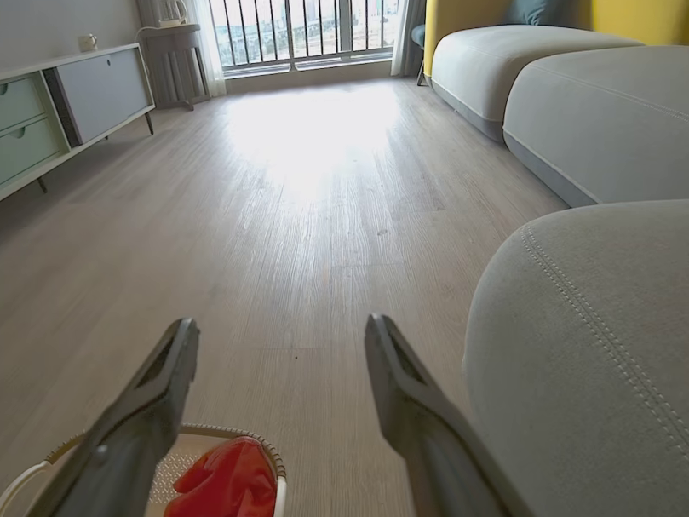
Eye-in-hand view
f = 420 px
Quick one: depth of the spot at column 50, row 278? ~43.4 inches
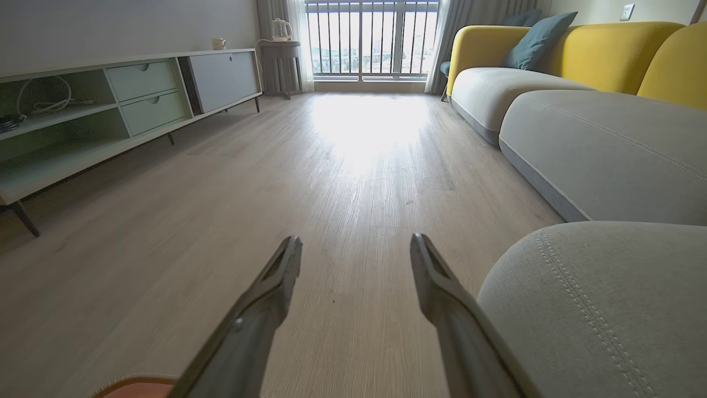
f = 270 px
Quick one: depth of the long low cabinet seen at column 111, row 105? ~44.6 inches
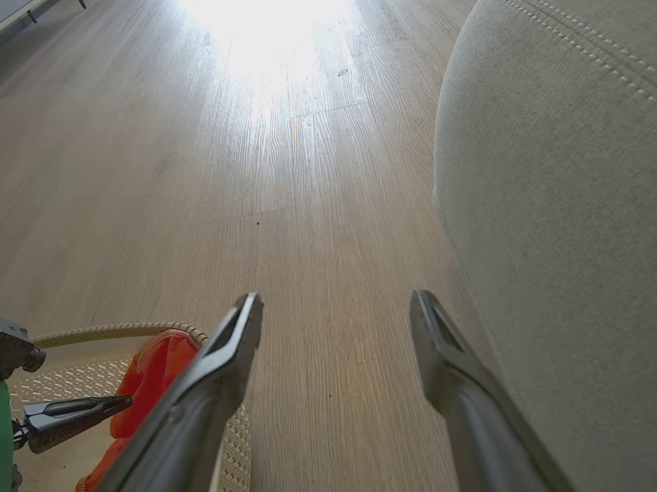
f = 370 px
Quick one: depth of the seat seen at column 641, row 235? ~5.8 inches
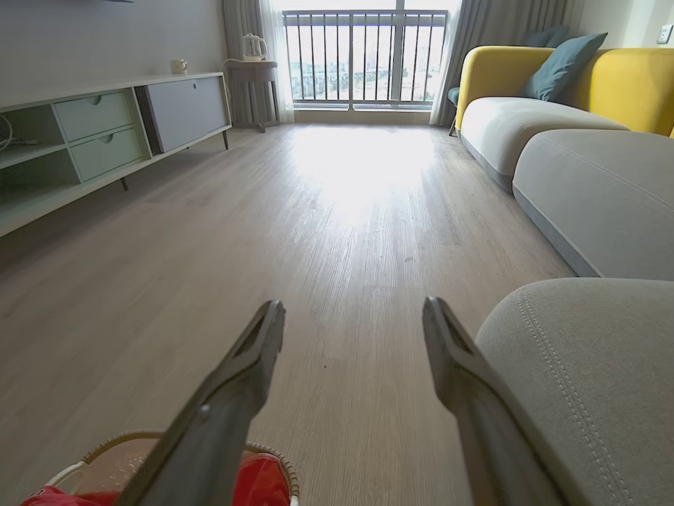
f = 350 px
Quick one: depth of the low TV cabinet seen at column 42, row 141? ~50.2 inches
